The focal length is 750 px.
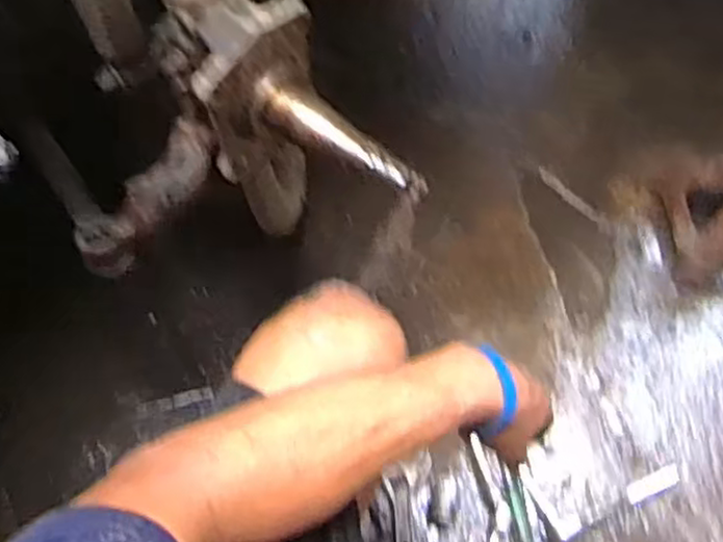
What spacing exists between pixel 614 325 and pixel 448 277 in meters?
0.23

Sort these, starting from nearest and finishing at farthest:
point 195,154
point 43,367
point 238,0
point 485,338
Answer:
point 238,0, point 195,154, point 43,367, point 485,338

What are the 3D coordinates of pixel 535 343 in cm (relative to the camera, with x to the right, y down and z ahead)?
(23.1, 9.8, 101.0)

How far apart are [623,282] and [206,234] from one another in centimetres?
57.4

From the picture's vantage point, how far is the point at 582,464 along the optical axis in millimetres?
928

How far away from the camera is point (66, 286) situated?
37.44 inches

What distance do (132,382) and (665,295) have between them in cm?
72.7

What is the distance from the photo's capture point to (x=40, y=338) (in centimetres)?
93.6

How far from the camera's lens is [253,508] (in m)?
0.41

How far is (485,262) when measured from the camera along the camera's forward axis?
1.06 meters

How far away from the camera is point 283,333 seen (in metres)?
0.54

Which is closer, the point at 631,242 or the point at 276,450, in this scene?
the point at 276,450

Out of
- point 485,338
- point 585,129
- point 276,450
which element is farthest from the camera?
point 585,129

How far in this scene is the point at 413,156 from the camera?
3.721ft

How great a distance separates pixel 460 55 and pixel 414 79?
0.09 meters

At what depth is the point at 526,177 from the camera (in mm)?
1130

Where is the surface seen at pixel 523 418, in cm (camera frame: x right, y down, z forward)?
(12.0, 11.0, 55.9)

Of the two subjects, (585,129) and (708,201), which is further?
(585,129)

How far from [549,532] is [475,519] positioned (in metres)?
0.09

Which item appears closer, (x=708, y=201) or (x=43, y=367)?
(x=43, y=367)

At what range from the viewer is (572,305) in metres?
1.03

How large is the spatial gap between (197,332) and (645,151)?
0.71 m

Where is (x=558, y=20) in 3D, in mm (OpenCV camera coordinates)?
(329, -420, 1295)
